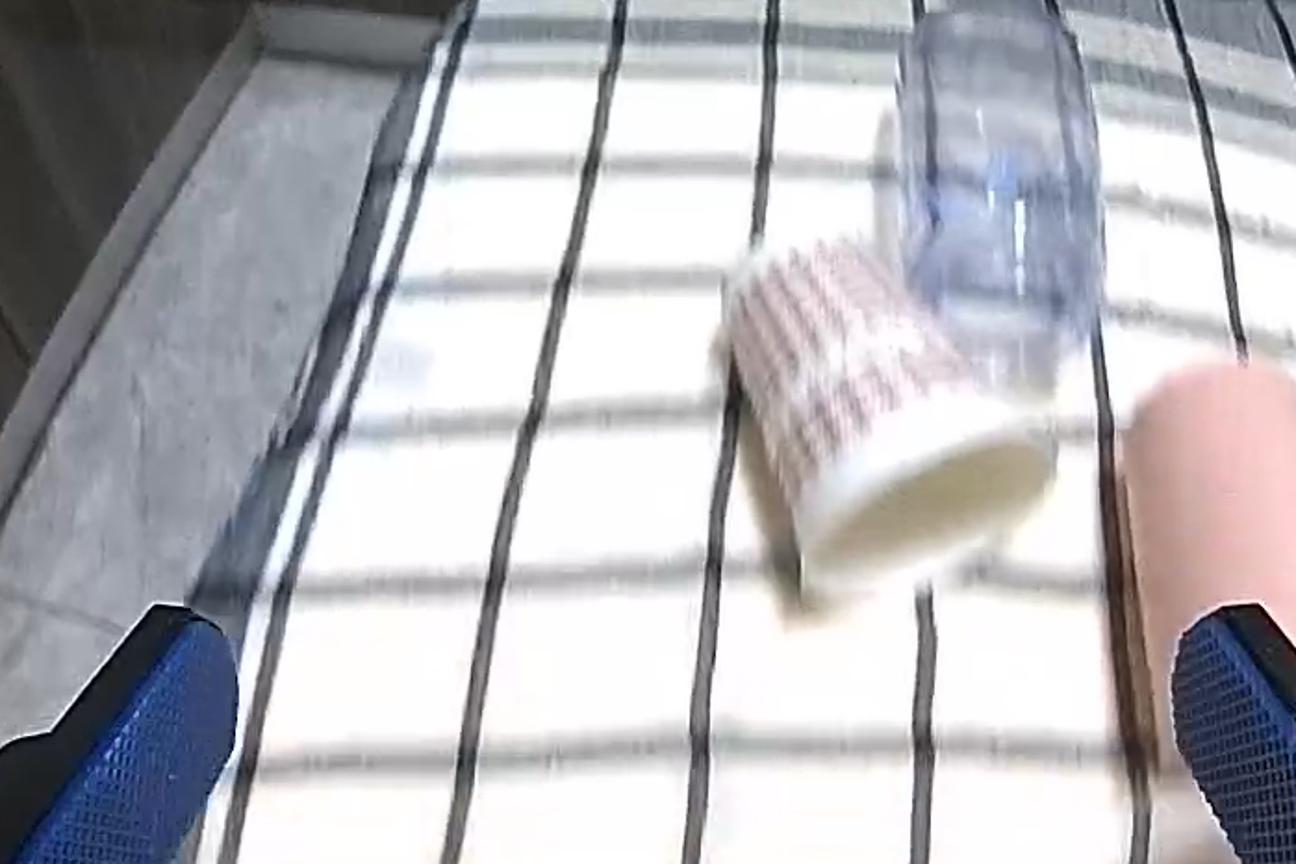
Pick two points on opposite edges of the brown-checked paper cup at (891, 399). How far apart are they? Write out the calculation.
Actual span ~ 10.0 cm
Edge pixels: (841, 240), (945, 570)
Span in the image = sqrt((945 - 841)**2 + (570 - 240)**2) = 346 px
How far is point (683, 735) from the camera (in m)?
0.285
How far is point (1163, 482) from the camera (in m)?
0.296
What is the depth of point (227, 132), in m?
1.073
